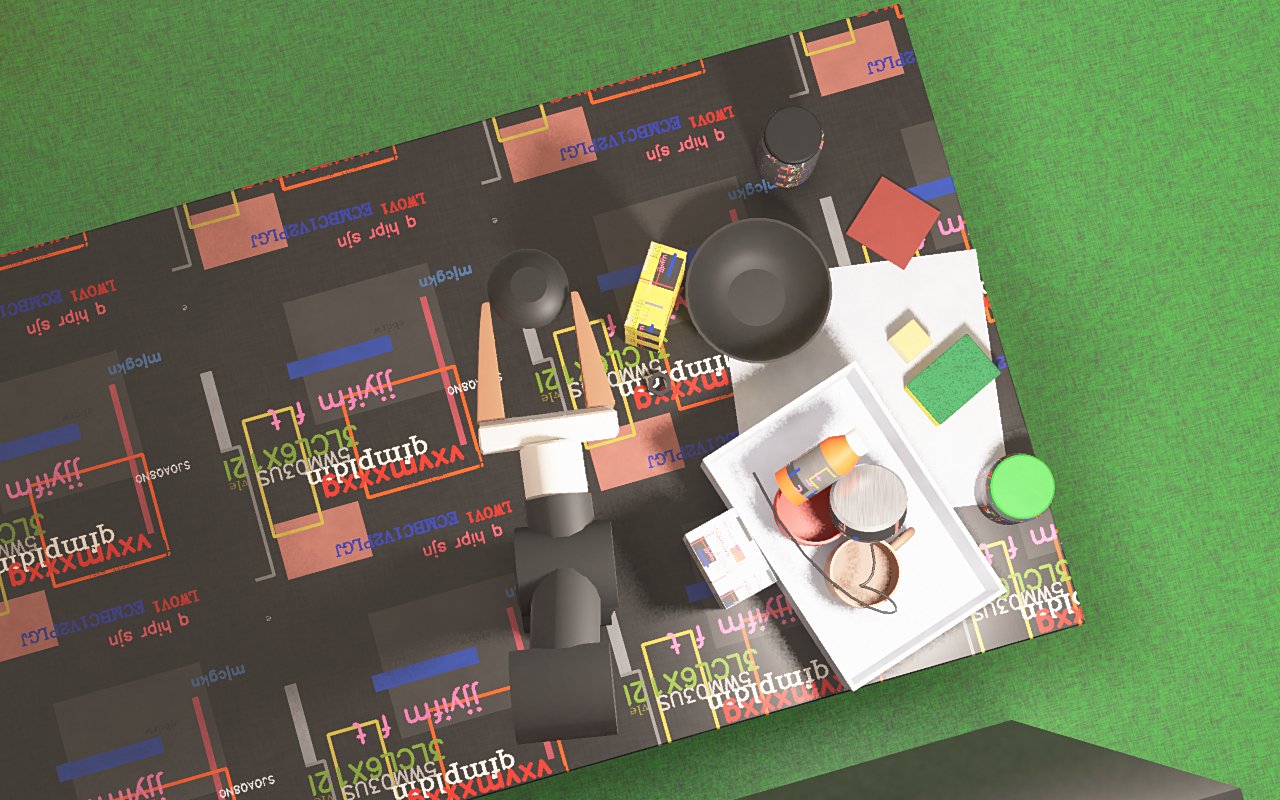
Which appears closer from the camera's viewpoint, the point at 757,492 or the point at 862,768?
the point at 757,492

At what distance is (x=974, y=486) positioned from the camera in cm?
273.4

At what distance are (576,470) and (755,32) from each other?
1.514m

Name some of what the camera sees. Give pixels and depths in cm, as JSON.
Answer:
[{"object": "jar", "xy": [1014, 489], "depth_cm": 262.4}]

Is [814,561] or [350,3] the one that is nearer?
[814,561]

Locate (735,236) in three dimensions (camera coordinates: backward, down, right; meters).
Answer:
(-2.734, -0.186, 0.109)

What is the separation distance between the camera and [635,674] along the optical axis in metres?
2.726

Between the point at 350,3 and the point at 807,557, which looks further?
the point at 350,3

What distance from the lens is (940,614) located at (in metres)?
2.727

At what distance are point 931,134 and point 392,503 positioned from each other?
75.4 cm

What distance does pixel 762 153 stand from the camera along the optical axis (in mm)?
2673

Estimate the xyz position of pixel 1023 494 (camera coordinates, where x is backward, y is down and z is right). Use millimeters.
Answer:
(-2623, 103, 419)

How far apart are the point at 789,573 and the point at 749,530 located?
13.5 centimetres

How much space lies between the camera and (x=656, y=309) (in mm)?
2580

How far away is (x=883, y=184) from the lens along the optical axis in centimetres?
276.9

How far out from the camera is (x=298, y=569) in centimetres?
273.6

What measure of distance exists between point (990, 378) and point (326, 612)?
0.800 m

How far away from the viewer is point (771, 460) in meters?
2.743
